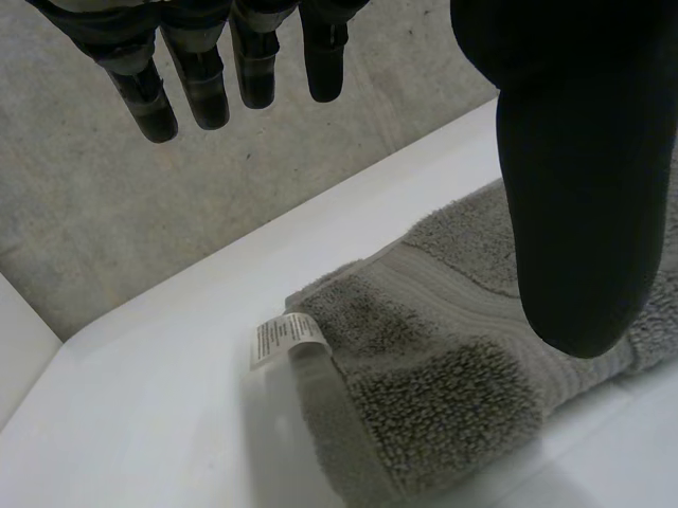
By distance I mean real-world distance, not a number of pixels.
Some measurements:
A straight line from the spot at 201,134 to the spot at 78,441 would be 407 mm long.
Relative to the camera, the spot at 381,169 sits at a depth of 615 mm.
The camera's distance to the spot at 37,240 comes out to 550 mm.
